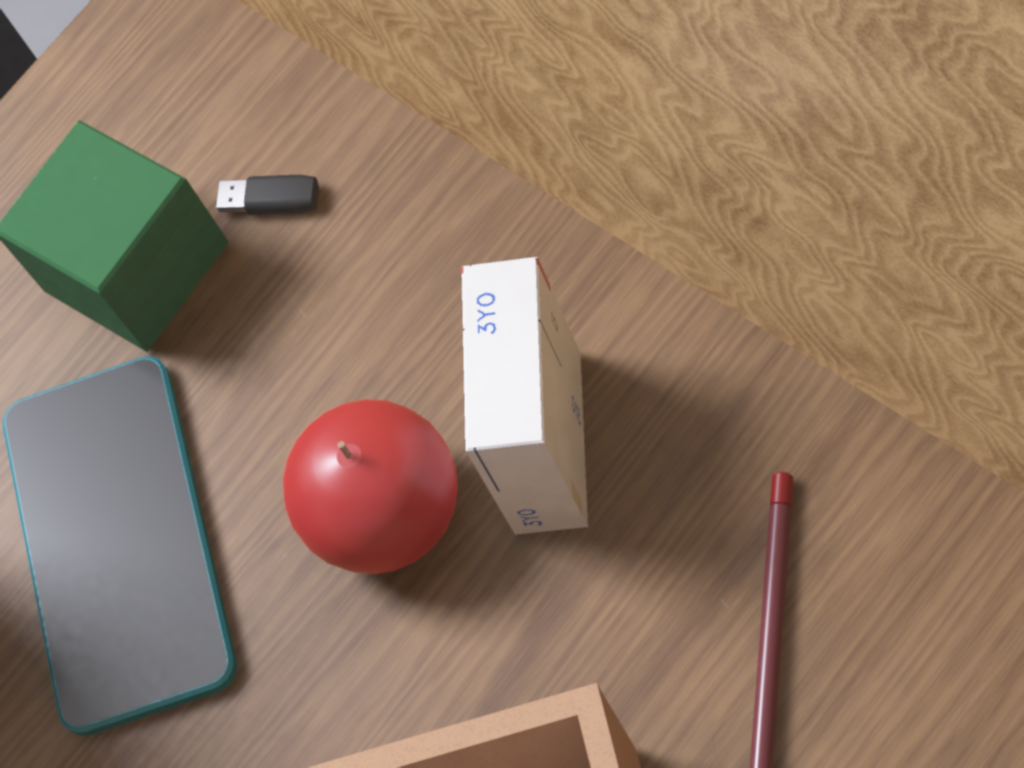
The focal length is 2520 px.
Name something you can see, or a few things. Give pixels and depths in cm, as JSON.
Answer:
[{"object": "block", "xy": [112, 235], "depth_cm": 94.4}, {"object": "USB stick", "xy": [269, 195], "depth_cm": 99.1}]

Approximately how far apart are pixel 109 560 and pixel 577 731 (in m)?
0.214

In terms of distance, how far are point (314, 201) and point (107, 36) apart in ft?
0.430

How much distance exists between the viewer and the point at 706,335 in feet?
3.073

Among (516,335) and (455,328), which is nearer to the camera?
(516,335)

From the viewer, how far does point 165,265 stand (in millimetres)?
965

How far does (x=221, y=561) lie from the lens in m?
0.941

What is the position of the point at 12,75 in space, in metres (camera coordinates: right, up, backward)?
(-0.303, 0.187, -1.529)

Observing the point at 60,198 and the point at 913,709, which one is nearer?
the point at 913,709

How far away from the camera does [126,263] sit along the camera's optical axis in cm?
94.2

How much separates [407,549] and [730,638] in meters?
0.118

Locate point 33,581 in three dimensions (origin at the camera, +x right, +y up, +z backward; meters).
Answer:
(-0.179, -0.074, -0.946)

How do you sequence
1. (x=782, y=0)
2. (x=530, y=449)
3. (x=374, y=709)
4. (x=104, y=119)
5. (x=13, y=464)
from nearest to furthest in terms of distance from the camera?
(x=782, y=0)
(x=530, y=449)
(x=374, y=709)
(x=13, y=464)
(x=104, y=119)

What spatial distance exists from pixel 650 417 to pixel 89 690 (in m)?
0.228

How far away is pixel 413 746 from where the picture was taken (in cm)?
81.5

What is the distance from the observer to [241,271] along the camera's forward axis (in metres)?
0.991

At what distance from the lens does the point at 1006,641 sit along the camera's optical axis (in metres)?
0.865

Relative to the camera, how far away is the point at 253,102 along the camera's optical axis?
1.022 m
